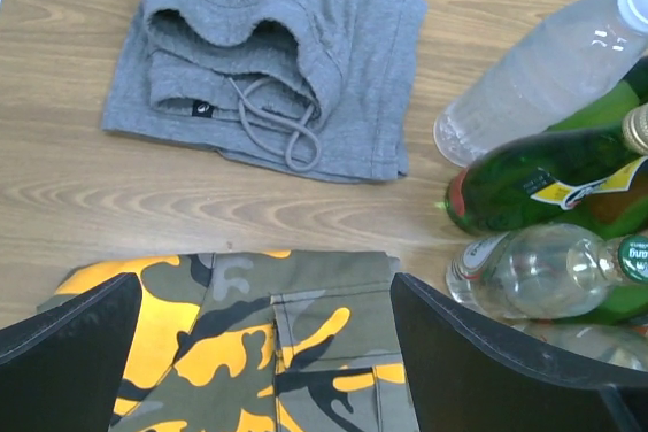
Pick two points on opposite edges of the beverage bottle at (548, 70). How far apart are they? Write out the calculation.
Real span ≈ 6.3 cm
Edge pixels: (527, 34), (574, 113)
Span in the image = √((574 - 527)² + (113 - 34)²) = 92 px
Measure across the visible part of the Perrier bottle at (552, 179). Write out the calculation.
Real span ≈ 5.8 cm
Edge pixels: (540, 133), (561, 213)
Span in the image = √((561 - 540)² + (213 - 133)²) = 83 px
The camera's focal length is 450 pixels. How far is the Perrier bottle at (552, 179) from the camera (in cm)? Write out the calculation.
Distance = focal length × real span / span in the image = 450 × 5.8 / 83 = 31.4 cm
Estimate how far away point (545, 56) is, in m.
0.282
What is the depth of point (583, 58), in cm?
26.7
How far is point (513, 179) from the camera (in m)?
0.320
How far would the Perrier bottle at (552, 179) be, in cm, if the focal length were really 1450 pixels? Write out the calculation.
Distance = focal length × real span / span in the image = 1450 × 5.8 / 83 = 101.3 cm
